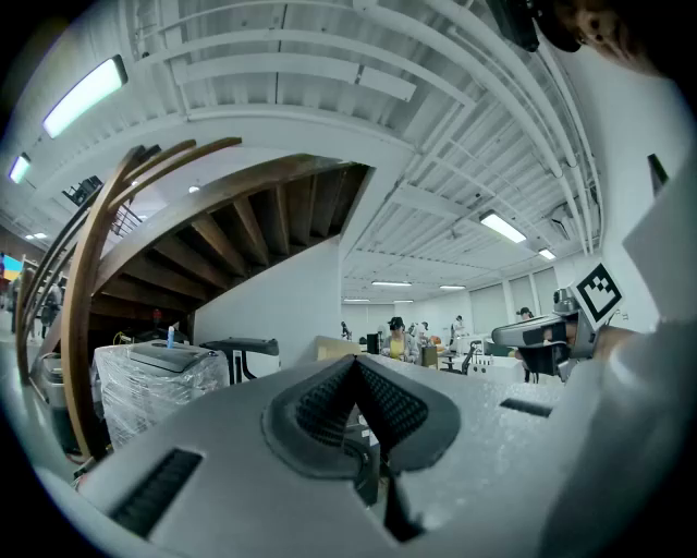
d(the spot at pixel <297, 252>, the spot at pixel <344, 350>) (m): 1.3
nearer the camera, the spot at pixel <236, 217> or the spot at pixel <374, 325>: spot at pixel <236, 217>
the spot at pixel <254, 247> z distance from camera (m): 1.3
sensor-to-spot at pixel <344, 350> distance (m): 1.4
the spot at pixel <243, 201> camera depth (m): 0.9
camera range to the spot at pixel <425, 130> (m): 0.8
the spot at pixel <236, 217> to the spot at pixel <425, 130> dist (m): 1.4
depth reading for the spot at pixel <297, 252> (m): 2.0
